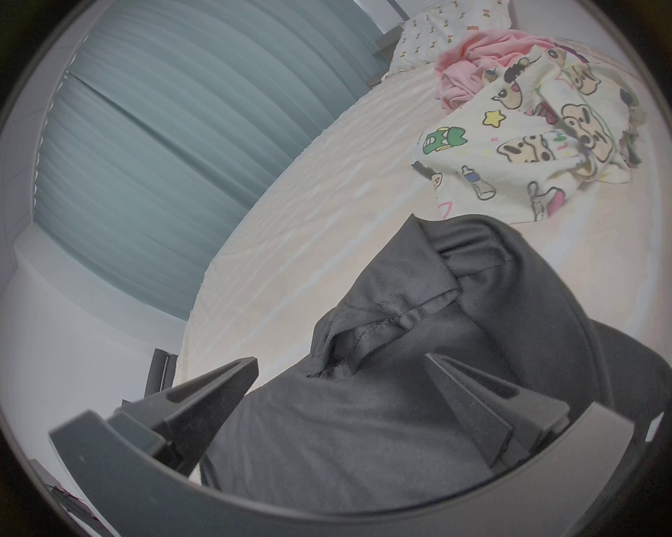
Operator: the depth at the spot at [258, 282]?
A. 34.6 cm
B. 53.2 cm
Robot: A. 34.6 cm
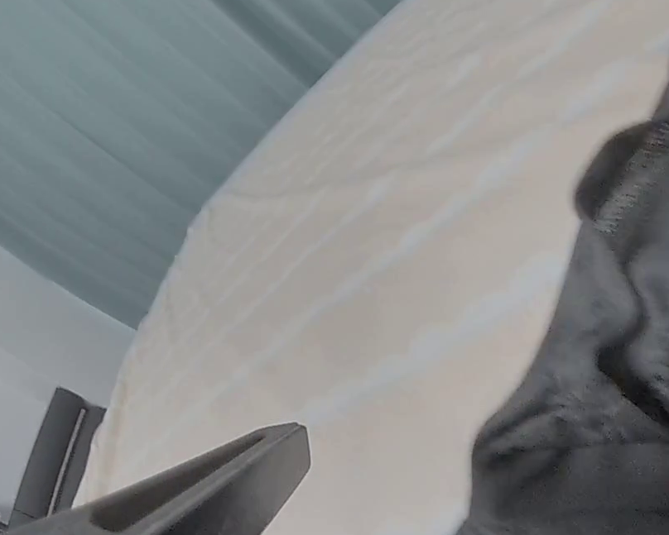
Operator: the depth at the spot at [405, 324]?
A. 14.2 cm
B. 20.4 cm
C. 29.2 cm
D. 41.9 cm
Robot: B. 20.4 cm
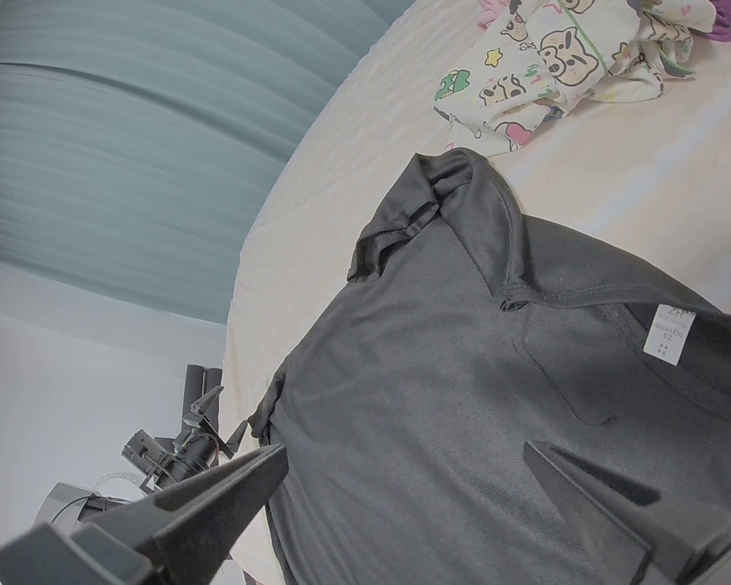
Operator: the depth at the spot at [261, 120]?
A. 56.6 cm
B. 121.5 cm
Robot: B. 121.5 cm
